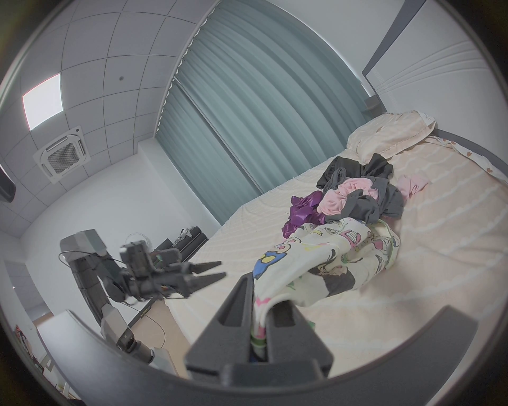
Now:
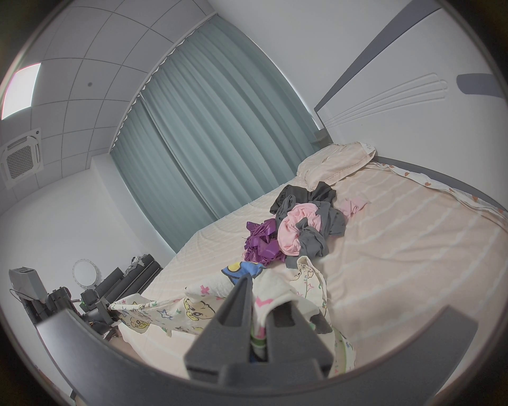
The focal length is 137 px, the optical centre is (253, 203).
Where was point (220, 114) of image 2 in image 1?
[259, 86]
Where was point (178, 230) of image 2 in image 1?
[224, 205]
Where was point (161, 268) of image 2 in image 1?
[207, 239]
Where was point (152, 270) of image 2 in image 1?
[199, 241]
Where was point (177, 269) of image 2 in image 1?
[221, 241]
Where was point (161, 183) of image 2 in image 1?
[206, 160]
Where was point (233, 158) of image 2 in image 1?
[277, 130]
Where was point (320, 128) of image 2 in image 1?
[370, 94]
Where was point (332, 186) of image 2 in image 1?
[389, 160]
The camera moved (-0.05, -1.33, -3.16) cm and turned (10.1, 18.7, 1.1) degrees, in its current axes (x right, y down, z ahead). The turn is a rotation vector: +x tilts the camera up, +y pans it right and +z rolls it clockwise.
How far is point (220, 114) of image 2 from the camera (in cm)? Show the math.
Same point in image 1: (259, 86)
Lens distortion: too large to triangulate
Depth ≈ 143.3 cm
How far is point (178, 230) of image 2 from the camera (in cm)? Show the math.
Same point in image 1: (224, 205)
Lens distortion: too large to triangulate
Depth ≈ 231.3 cm
